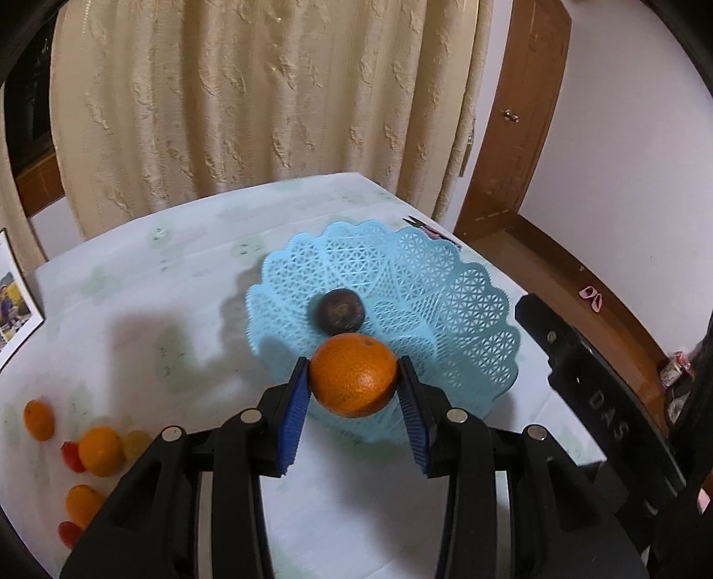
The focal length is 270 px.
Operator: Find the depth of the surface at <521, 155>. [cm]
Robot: 145.3
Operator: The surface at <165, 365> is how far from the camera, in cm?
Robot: 19.2
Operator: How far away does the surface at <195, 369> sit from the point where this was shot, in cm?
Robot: 19.7
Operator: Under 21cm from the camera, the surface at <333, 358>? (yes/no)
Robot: Yes
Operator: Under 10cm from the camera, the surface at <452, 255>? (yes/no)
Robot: No
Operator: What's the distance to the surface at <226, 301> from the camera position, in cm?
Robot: 25.2
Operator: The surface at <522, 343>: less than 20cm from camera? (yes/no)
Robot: No
